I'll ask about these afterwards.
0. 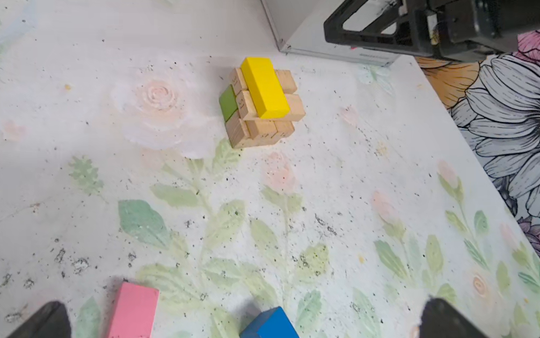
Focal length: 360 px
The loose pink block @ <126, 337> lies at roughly 26.1 cm from the camera.
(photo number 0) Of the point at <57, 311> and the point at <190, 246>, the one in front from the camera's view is the point at <57, 311>.
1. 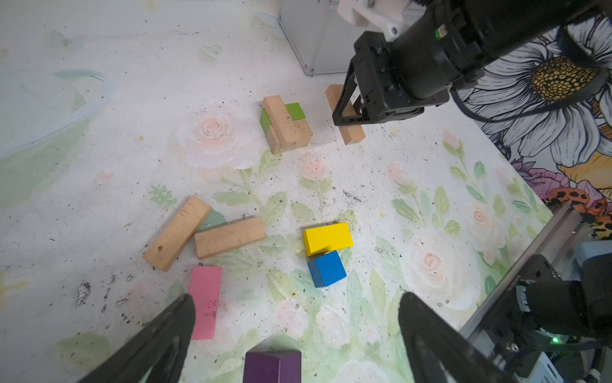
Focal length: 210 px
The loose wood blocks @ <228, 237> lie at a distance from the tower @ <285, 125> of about 15.3 cm.
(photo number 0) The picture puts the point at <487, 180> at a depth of 66.5 cm.
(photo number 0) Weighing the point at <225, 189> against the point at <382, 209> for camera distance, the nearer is the point at <225, 189>.
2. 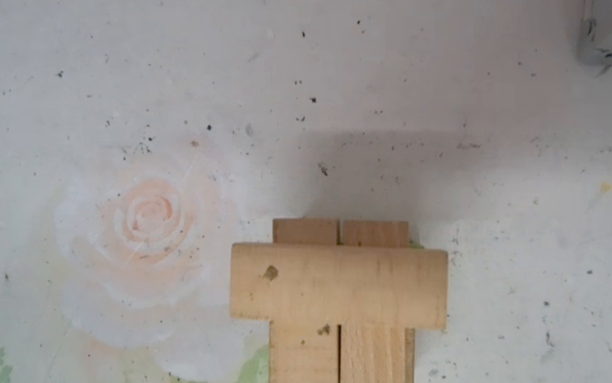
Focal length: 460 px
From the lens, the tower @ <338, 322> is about 15.8 cm away.
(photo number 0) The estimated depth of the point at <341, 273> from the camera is 40.3 cm.
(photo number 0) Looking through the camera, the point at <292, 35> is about 48.7 cm away.
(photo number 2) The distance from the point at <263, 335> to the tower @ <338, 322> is 7.4 cm.
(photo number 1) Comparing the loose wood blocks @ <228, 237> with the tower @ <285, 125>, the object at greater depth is the tower.
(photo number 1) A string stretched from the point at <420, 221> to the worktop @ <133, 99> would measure 45.5 cm.
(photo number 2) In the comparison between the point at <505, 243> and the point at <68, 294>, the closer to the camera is the point at <505, 243>.
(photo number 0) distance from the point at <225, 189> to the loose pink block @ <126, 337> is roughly 14.8 cm
